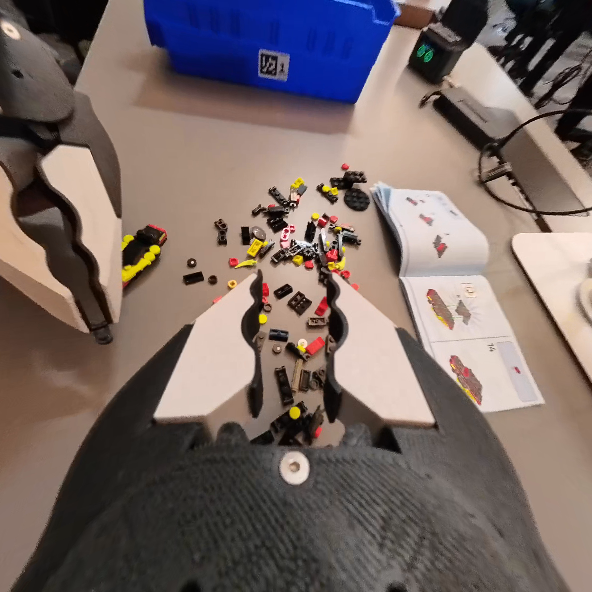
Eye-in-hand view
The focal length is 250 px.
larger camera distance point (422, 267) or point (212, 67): point (212, 67)
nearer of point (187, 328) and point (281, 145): point (187, 328)
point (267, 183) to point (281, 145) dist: 71 millimeters
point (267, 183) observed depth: 287 millimeters
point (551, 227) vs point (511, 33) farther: point (511, 33)
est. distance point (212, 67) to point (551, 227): 511 millimeters
